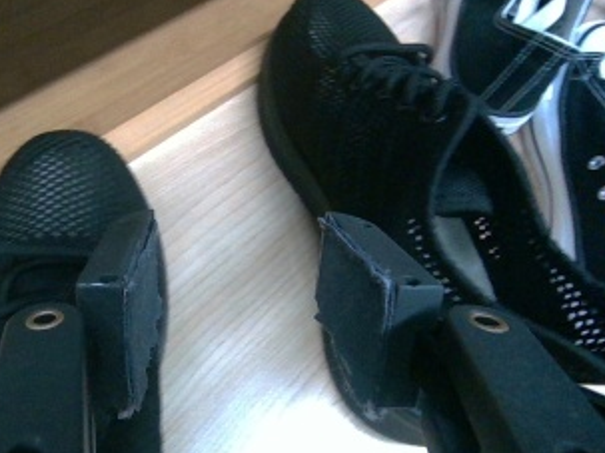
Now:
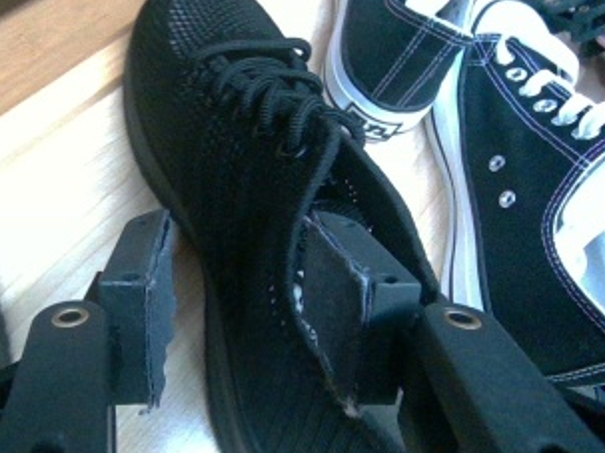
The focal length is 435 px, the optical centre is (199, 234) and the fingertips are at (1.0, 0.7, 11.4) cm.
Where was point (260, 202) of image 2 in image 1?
[402, 163]
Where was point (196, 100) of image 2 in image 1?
[340, 88]
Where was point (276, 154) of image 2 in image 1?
[419, 120]
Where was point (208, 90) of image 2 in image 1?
[351, 80]
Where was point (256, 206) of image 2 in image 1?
[397, 168]
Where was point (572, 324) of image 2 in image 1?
out of view
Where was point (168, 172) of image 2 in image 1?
[303, 150]
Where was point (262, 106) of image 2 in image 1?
[407, 86]
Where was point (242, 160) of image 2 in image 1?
[387, 127]
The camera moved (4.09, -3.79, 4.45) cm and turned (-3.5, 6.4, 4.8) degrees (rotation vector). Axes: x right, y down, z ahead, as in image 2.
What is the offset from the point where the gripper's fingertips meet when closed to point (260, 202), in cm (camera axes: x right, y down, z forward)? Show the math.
Same point in image 1: (402, 163)
Lens distortion: small
Corrected for the turn = (402, 163) rotated by (3.5, -6.4, -4.8) degrees = (340, 125)
Parallax in x = 340 − 260 = 80 px
Pixels from centre = 340 − 199 = 141 px
Depth = (focal length × move right − pixels from centre × move ahead) / parallax = (435 × 4.09 − 141 × 4.45) / 80 = (1779.15 − 627.45) / 80 = 1151.7 / 80 = 14.4 cm
Right of the camera = (x − centre x) × depth / focal length = (260 − 199) × 14.4 / 435 = 2.0 cm
Down from the camera = (y − centre y) × depth / focal length = (202 − 234) × 14.4 / 435 = -1.1 cm
Offset = (right, down, depth) − fingertips = (2.0, -1.1, 14.4) − (1.0, 0.7, 11.4) = (1.0, -1.8, 3.0) cm
Between the fingers? no
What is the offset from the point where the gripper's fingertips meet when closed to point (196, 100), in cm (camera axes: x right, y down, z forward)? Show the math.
Same point in image 1: (340, 88)
Lens distortion: small
Corrected for the turn = (340, 88) rotated by (3.5, -6.4, -4.8) degrees = (277, 53)
Parallax in x = 277 − 196 = 81 px
Pixels from centre = 277 − 199 = 78 px
Depth = (focal length × move right − pixels from centre × move ahead) / parallax = (435 × 4.09 − 78 × 4.45) / 81 = (1779.15 − 347.1) / 81 = 1432.05 / 81 = 17.7 cm
Right of the camera = (x − centre x) × depth / focal length = (196 − 199) × 17.7 / 435 = -0.1 cm
Down from the camera = (y − centre y) × depth / focal length = (100 − 234) × 17.7 / 435 = -5.5 cm
Offset = (right, down, depth) − fingertips = (-0.1, -5.5, 17.7) − (1.0, 0.7, 11.4) = (-1.1, -6.2, 6.3) cm
Between the fingers? no
